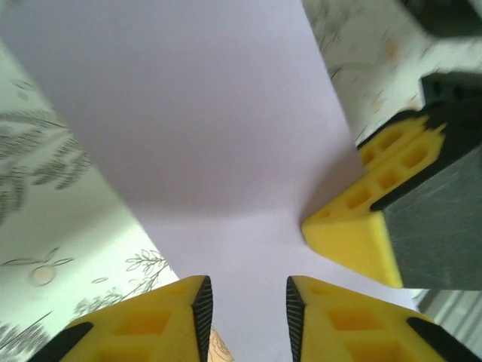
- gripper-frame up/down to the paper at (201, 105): Up by 49 millimetres.
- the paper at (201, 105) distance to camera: 114 millimetres.
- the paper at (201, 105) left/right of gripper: Left.
